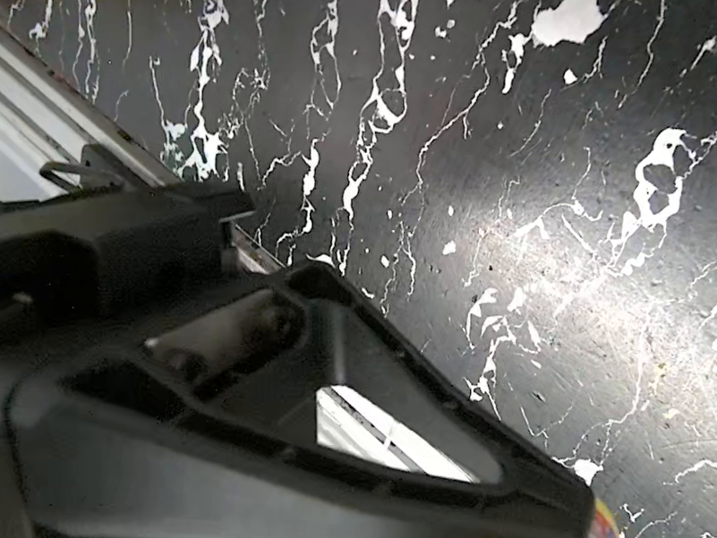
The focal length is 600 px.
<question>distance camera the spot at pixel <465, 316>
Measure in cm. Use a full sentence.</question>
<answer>Seen from the camera, the spot at pixel <465, 316> lies at a depth of 34.4 centimetres.</answer>
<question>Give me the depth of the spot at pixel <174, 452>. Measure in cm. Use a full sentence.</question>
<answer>From where the picture was taken, the spot at pixel <174, 452> is about 8.6 centimetres away.</answer>
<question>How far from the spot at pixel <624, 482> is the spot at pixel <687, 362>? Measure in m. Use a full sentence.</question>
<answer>The actual distance between the spot at pixel <687, 362> and the spot at pixel <624, 482> is close to 0.077 metres.</answer>
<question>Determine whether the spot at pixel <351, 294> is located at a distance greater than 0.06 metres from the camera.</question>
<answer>Yes</answer>
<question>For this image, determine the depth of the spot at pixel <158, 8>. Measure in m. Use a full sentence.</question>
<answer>The camera is separated from the spot at pixel <158, 8> by 0.457 metres.</answer>
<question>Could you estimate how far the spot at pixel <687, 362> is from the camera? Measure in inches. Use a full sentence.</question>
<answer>The spot at pixel <687, 362> is at a depth of 10.3 inches.</answer>
